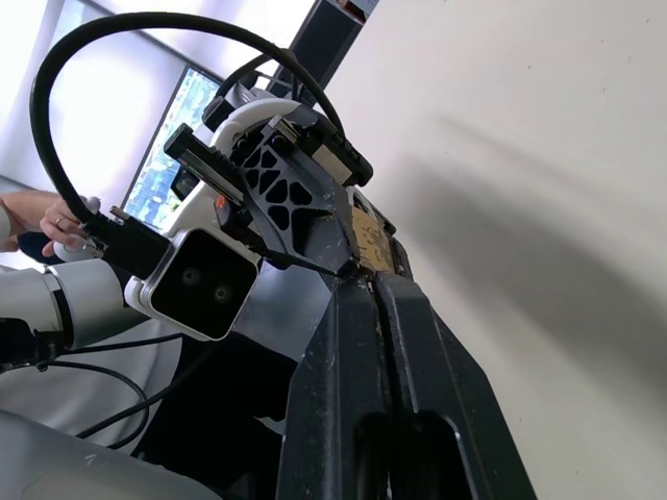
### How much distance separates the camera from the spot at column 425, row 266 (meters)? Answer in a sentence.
The estimated depth of the spot at column 425, row 266 from the camera is 0.267 metres.

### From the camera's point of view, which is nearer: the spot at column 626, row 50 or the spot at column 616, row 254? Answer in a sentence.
In the comparison between the spot at column 626, row 50 and the spot at column 616, row 254, the closer to the camera is the spot at column 616, row 254.

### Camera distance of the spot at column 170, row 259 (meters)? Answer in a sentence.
Seen from the camera, the spot at column 170, row 259 lies at a depth of 0.160 metres.

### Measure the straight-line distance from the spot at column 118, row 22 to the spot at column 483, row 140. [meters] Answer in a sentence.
The 3D distance between the spot at column 118, row 22 and the spot at column 483, row 140 comes to 0.213 metres.

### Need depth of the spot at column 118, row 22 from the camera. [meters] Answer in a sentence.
From where the picture was taken, the spot at column 118, row 22 is about 0.138 metres away.

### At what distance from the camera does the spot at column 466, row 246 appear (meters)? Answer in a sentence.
From where the picture was taken, the spot at column 466, row 246 is about 0.239 metres away.

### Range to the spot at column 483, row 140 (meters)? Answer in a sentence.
The spot at column 483, row 140 has a depth from the camera of 0.264 metres.

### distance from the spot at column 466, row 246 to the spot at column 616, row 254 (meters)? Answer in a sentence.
A string stretched from the spot at column 466, row 246 to the spot at column 616, row 254 would measure 0.086 metres.

